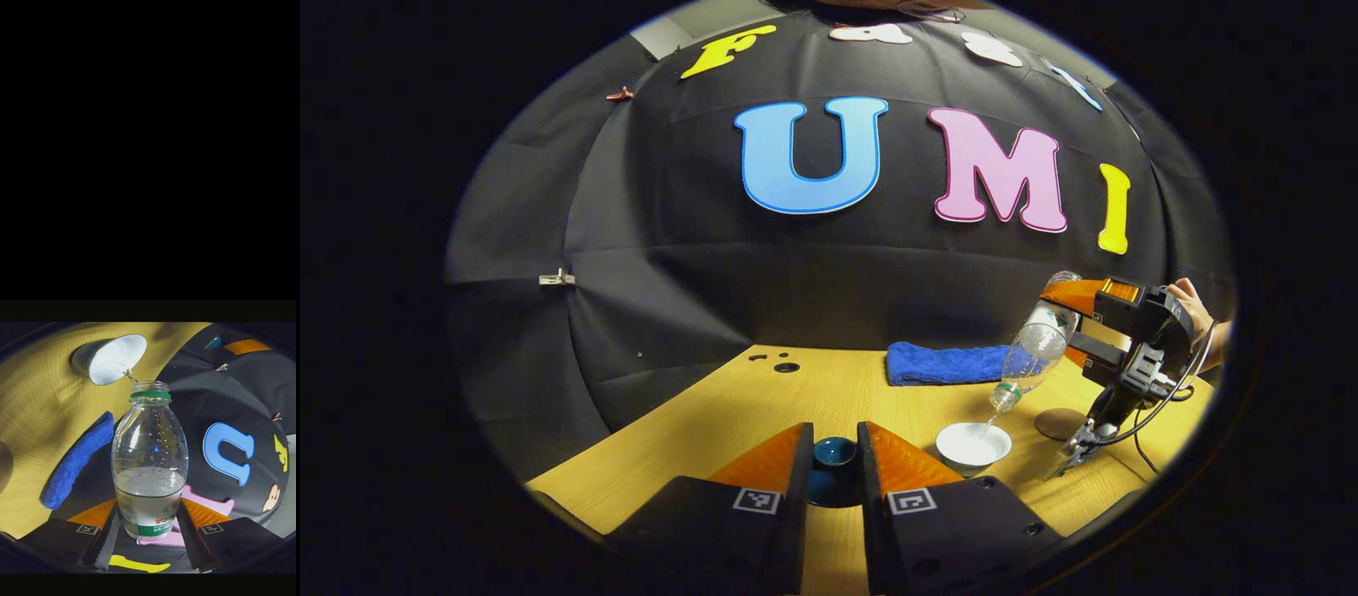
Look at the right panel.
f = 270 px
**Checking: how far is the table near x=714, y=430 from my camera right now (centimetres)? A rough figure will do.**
29 cm.

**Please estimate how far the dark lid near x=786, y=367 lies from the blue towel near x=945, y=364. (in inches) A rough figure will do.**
13 in.

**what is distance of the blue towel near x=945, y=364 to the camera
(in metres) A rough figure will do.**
0.50 m.

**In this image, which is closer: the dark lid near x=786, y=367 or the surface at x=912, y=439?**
The surface at x=912, y=439.

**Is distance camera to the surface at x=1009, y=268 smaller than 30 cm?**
Nope.

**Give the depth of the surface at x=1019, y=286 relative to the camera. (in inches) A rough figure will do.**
20 in.

